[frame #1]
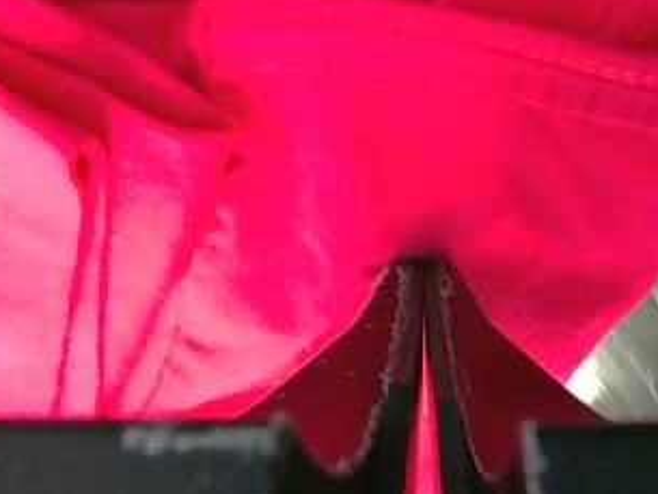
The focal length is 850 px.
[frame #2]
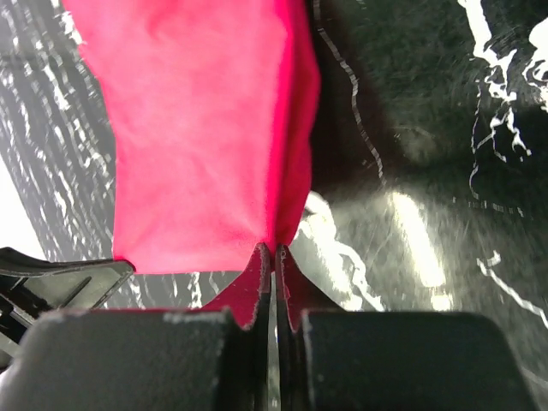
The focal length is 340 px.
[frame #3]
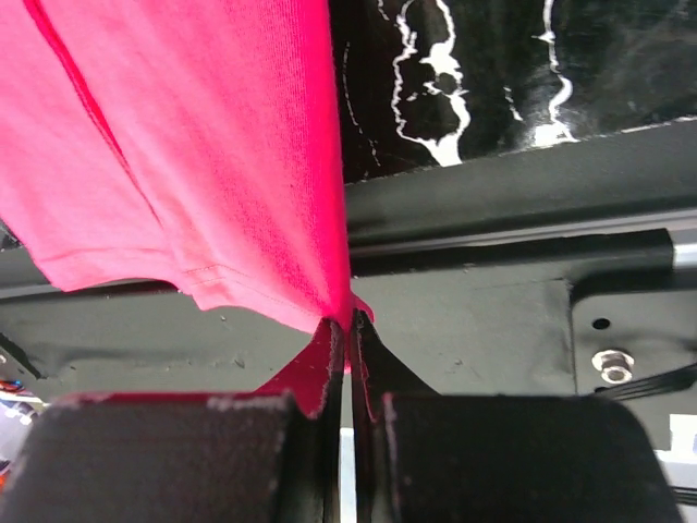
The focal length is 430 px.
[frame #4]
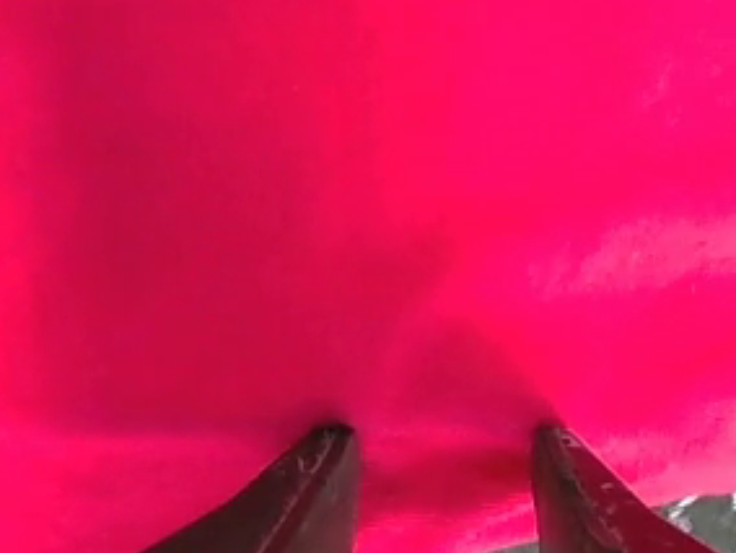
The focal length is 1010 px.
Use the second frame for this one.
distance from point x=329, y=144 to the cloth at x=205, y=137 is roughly 9cm
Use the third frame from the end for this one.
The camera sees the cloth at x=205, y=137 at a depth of 23cm.
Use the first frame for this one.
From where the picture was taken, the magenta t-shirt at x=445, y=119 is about 13cm away.
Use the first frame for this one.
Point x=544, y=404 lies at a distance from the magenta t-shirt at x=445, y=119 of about 6cm.
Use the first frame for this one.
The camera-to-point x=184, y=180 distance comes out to 14cm.
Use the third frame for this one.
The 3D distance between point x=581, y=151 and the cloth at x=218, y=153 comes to 13cm.
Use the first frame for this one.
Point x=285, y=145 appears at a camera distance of 14cm.
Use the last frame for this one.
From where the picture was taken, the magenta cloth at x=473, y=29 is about 12cm away.
